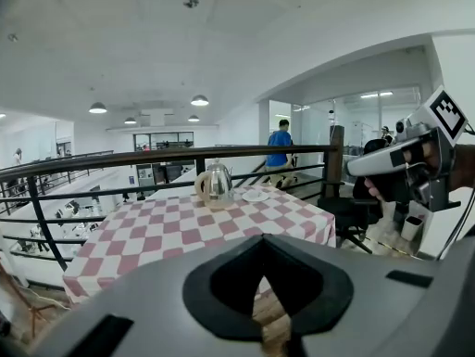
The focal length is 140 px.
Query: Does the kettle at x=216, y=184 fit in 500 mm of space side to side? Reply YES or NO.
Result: YES.
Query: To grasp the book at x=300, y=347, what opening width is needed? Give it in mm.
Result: I don't see the book anywhere in the frame.
